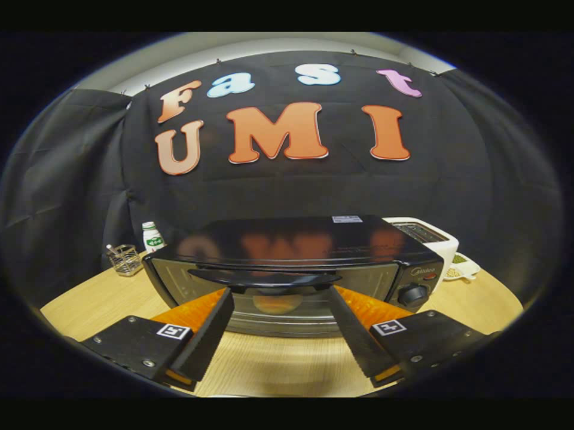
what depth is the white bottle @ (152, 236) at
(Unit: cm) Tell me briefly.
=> In camera coordinates, the white bottle @ (152, 236) has a depth of 45.1 centimeters.
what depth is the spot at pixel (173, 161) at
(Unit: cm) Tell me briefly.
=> In camera coordinates, the spot at pixel (173, 161) has a depth of 76.7 centimeters.
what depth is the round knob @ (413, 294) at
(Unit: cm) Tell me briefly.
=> In camera coordinates, the round knob @ (413, 294) has a depth of 15.4 centimeters.
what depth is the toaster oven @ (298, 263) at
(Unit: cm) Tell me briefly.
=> In camera coordinates, the toaster oven @ (298, 263) has a depth of 18.1 centimeters.
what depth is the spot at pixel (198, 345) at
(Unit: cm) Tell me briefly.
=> In camera coordinates, the spot at pixel (198, 345) has a depth of 6.3 centimeters.
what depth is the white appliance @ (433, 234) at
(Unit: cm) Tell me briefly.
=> In camera coordinates, the white appliance @ (433, 234) has a depth of 34.1 centimeters.
